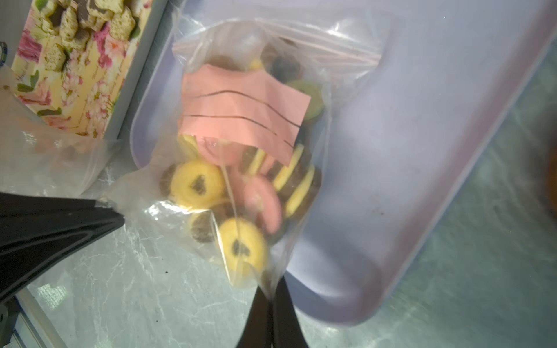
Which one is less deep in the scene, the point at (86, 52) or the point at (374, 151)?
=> The point at (374, 151)
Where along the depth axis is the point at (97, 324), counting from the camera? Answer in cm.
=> 19.8 cm
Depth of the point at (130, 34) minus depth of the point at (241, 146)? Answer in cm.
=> 10.6 cm
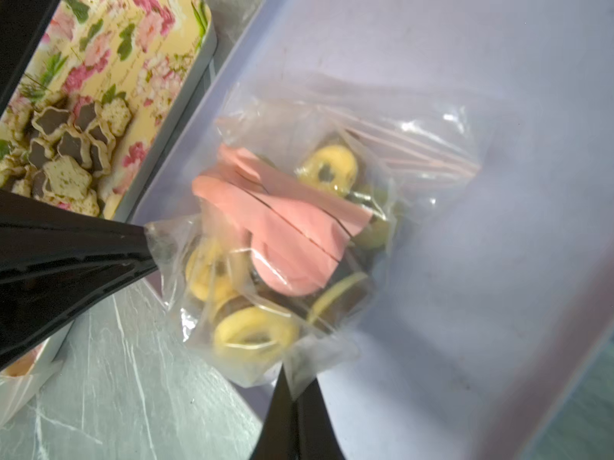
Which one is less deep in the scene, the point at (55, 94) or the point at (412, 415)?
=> The point at (412, 415)
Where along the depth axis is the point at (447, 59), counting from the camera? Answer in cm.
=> 13.6 cm
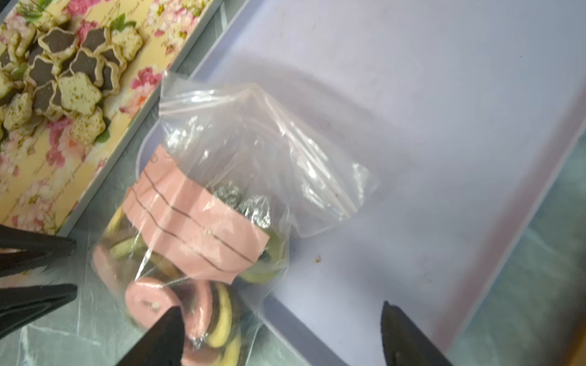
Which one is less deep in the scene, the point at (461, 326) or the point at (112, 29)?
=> The point at (461, 326)
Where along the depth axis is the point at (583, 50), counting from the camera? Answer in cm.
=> 16.6 cm
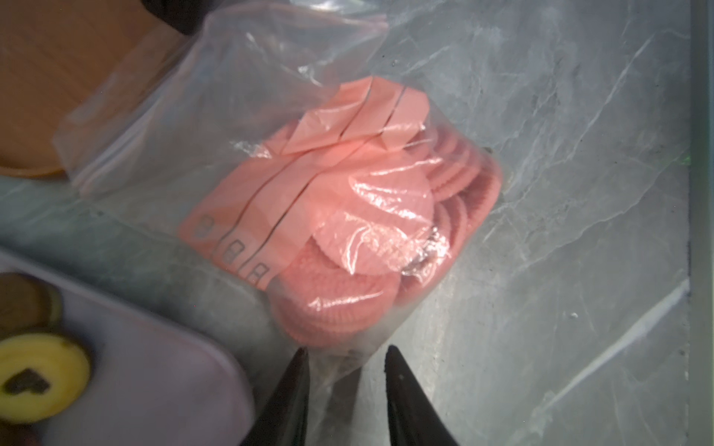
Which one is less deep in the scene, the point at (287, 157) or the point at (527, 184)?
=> The point at (287, 157)
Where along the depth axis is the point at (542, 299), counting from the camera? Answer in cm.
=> 12.6 cm
